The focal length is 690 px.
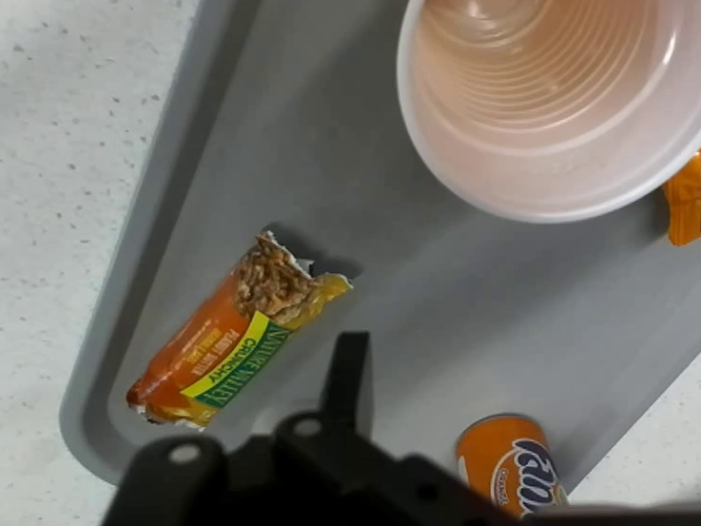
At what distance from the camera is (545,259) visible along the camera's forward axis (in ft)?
1.15

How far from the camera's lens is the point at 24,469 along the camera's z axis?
425 millimetres

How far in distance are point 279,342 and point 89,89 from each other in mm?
138

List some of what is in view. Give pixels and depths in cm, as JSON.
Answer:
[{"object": "wrapped granola bar", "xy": [227, 347], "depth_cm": 34.2}]

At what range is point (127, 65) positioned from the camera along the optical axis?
0.29 m

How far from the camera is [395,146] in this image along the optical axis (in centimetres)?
31.5

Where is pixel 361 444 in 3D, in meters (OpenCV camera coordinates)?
(0.002, 0.027, 0.104)

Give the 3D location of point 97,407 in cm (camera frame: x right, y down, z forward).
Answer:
(-13.4, 7.8, 38.9)

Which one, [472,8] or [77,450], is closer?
[472,8]

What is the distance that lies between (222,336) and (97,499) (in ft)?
0.59

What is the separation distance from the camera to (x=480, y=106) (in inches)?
9.79

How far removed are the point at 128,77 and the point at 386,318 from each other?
16.8 centimetres

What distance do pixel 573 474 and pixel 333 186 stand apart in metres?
0.25

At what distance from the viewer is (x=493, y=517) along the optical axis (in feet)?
0.27

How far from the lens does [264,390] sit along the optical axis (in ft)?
1.29

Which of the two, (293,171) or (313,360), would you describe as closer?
(293,171)

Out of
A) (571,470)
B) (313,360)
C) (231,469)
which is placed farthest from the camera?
(571,470)

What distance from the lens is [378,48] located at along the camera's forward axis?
0.951 ft
